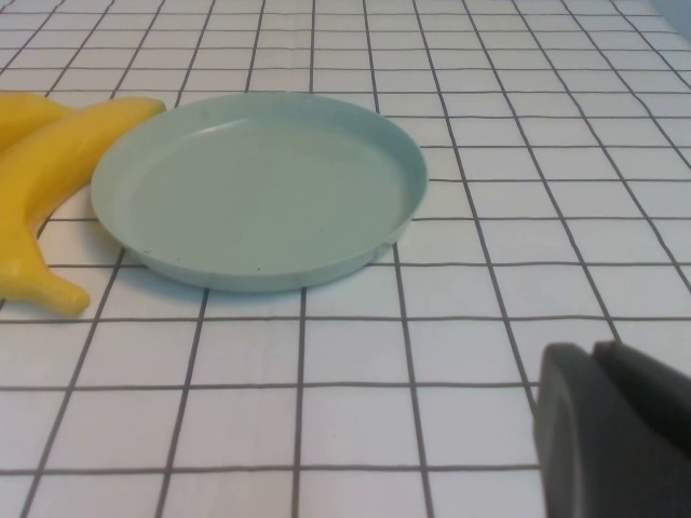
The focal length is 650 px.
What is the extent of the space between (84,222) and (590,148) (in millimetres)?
325

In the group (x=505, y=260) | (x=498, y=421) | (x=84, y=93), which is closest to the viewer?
(x=498, y=421)

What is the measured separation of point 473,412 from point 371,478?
5.3 centimetres

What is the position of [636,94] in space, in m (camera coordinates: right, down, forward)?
(0.226, -0.138, 0.509)

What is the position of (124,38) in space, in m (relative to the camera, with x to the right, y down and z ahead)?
(-0.192, -0.207, 0.582)

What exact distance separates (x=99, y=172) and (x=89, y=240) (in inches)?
1.68

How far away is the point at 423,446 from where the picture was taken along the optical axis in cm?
26.0

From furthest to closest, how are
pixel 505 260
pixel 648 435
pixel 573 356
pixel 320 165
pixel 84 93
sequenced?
pixel 84 93 > pixel 320 165 > pixel 505 260 > pixel 573 356 > pixel 648 435

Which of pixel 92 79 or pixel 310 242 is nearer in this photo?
pixel 310 242

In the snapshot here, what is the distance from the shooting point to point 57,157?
1.207ft

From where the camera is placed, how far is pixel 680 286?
0.337 meters

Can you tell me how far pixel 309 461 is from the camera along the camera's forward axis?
25.3 centimetres

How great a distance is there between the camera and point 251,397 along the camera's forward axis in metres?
0.276

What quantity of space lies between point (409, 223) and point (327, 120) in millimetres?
113

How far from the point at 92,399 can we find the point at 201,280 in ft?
0.242

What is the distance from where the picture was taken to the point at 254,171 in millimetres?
407

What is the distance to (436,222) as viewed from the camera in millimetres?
376

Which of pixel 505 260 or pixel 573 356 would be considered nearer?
pixel 573 356

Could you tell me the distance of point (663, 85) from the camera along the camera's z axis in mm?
522

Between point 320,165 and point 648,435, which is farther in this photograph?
point 320,165

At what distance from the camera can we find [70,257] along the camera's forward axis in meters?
0.346

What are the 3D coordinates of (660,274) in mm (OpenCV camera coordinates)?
(165, 1, 344)

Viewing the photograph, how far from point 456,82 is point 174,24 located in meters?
0.273
